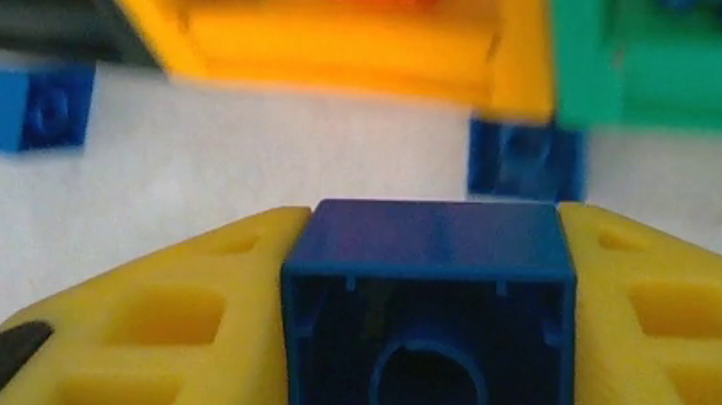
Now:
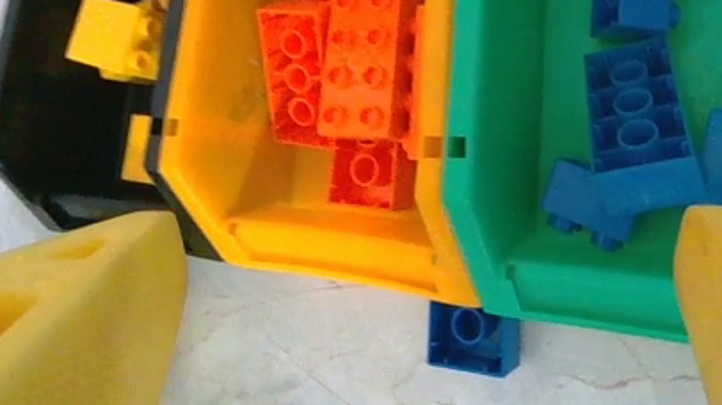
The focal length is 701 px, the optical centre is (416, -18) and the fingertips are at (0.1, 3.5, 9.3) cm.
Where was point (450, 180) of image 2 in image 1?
out of view
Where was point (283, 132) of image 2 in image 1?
out of view
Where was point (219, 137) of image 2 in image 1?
out of view
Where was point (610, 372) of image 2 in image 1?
[716, 199]
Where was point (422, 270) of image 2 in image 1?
[469, 67]
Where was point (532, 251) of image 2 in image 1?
[643, 29]
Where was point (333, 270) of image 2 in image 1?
[329, 80]
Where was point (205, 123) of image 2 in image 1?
out of view
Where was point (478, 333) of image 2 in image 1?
[538, 156]
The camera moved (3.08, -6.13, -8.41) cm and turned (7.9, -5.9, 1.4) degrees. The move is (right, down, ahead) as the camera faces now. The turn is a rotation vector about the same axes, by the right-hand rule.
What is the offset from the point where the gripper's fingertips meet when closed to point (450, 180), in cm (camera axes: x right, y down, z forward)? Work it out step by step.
Match in image 1: out of view, so can't triangulate
Estimated depth ≈ 21.9 cm
Right of the camera = (x - centre x) * depth / focal length = (450 - 416) * 21.9 / 701 = 1.1 cm
Down from the camera = (y - centre y) * depth / focal length = (180 - (-18)) * 21.9 / 701 = 6.2 cm
Offset = (right, down, depth) - fingertips = (1.1, 6.2, 21.9) - (0.1, 3.5, 9.3) = (1.0, 2.7, 12.6) cm
If I closed now, would that point be between the fingertips? no
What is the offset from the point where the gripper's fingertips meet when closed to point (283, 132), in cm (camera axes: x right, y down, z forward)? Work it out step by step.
Match in image 1: out of view, so can't triangulate
Estimated depth ≈ 32.0 cm
Right of the camera = (x - centre x) * depth / focal length = (283 - 416) * 32.0 / 701 = -6.1 cm
Down from the camera = (y - centre y) * depth / focal length = (132 - (-18)) * 32.0 / 701 = 6.8 cm
Offset = (right, down, depth) - fingertips = (-6.1, 6.8, 32.0) - (0.1, 3.5, 9.3) = (-6.2, 3.3, 22.7) cm
If I closed now, would that point be between the fingertips? no
